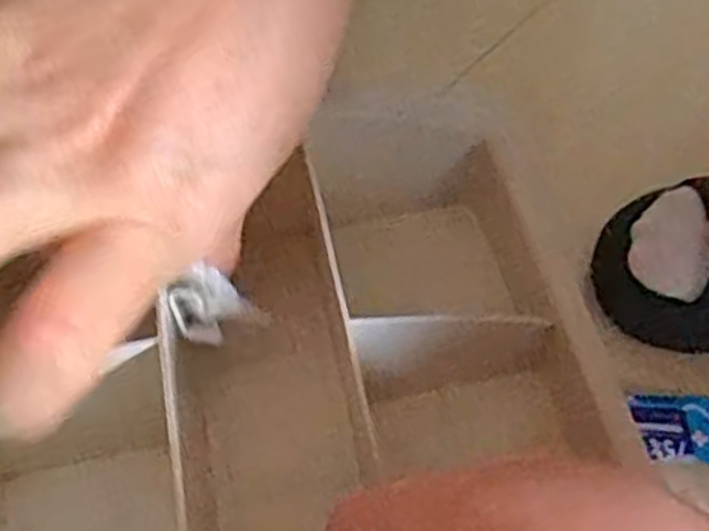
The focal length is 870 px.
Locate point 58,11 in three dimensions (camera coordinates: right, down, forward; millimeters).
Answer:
(-68, -58, 198)

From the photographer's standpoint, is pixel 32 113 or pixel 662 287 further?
pixel 662 287

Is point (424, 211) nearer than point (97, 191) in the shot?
No

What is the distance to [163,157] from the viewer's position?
200 mm

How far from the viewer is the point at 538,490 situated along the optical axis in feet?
0.565

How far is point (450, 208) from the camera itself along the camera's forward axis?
330 mm

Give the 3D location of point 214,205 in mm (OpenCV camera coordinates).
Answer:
(-34, -15, 210)

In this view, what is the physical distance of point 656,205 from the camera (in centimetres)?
56.0

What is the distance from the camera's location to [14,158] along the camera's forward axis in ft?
0.617

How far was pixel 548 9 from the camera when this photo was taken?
733 mm

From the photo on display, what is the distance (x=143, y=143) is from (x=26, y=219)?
0.101 ft

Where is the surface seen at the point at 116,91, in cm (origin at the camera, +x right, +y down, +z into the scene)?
(-5.4, -3.9, 19.7)

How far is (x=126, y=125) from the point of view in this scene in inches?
7.74

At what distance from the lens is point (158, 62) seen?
19.9cm

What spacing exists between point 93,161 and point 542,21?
23.78 inches

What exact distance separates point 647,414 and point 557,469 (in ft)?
1.253

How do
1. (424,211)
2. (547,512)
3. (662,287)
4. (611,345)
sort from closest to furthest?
1. (547,512)
2. (424,211)
3. (662,287)
4. (611,345)

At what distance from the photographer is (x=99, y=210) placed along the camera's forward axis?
0.193 metres

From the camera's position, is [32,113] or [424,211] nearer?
[32,113]

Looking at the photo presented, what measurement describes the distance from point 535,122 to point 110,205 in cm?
53.1

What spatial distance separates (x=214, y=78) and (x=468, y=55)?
1.732 feet

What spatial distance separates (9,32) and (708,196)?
464mm

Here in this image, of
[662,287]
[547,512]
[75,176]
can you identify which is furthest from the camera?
[662,287]
